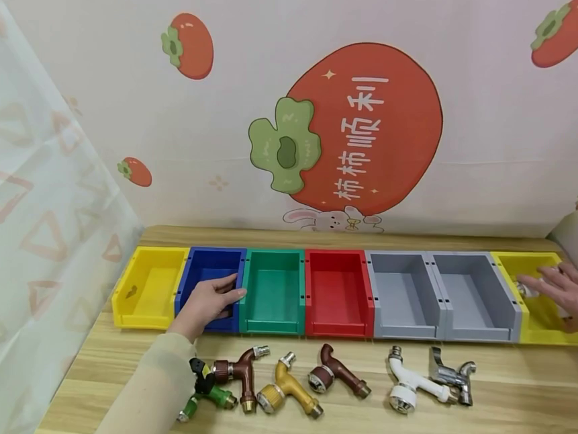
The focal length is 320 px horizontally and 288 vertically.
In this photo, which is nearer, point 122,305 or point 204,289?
point 204,289

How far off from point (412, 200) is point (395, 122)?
0.667 ft

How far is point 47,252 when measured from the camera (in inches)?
20.82

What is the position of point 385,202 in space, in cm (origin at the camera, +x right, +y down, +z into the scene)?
(20.4, -3.3, 68.3)

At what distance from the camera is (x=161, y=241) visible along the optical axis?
77.3 cm

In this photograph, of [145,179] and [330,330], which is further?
[145,179]

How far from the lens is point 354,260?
651 millimetres

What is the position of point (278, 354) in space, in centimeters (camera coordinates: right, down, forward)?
(-2.0, 28.2, 58.0)

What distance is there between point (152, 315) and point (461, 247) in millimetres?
675

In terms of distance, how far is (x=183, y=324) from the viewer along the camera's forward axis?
0.47 metres

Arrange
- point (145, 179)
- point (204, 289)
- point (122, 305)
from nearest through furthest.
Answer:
point (204, 289), point (122, 305), point (145, 179)

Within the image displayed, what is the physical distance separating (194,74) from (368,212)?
1.503ft

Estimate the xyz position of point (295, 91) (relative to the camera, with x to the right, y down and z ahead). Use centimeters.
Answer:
(0.9, -22.4, 51.1)

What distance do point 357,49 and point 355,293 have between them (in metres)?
0.49

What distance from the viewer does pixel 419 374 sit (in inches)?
21.17

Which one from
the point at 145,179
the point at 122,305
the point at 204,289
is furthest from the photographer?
the point at 145,179

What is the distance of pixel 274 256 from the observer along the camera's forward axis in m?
0.67

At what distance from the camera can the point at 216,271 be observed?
71.3cm

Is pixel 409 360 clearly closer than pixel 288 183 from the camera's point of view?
Yes

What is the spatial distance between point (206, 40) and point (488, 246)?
71.3 cm

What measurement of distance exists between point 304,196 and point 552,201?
500 mm

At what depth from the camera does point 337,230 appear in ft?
2.57

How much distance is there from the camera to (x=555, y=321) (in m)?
0.62
